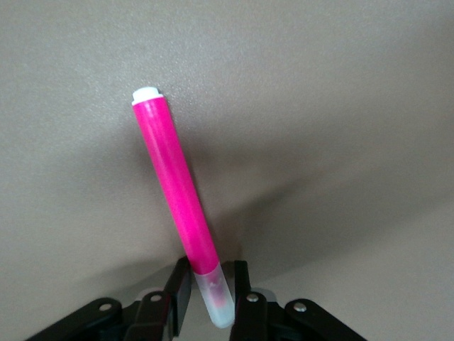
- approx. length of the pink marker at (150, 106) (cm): 13.8
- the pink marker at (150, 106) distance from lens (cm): 12.3
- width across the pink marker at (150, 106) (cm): 1.4
